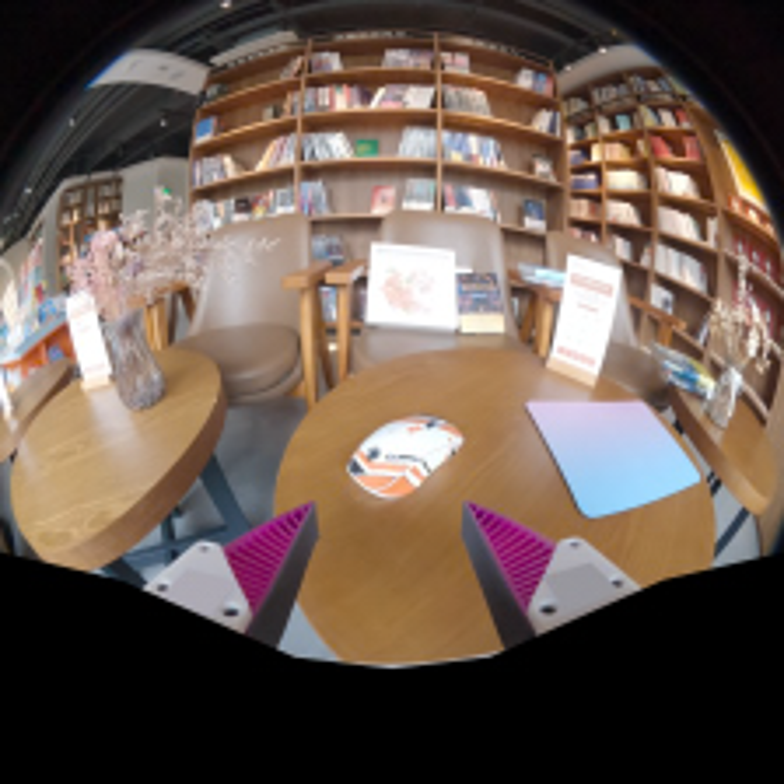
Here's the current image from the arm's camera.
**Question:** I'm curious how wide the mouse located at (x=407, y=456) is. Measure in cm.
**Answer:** 6.4 cm

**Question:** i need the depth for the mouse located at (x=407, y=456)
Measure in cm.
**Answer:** 27.3 cm

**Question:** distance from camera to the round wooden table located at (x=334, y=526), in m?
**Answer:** 0.239 m

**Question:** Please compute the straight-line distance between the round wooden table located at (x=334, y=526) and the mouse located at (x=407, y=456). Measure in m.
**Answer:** 0.091 m

